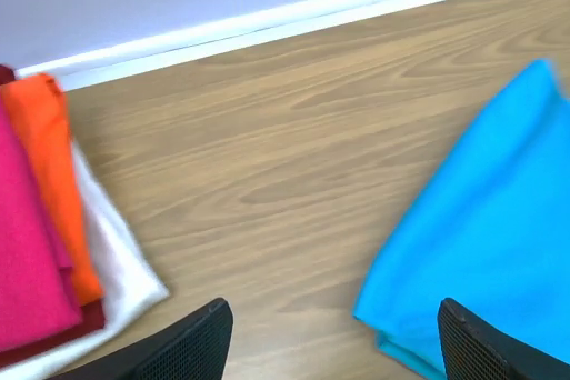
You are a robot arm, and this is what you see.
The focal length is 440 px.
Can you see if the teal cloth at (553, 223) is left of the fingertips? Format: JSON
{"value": false}
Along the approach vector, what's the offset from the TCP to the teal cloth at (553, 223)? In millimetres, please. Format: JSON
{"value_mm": 149}
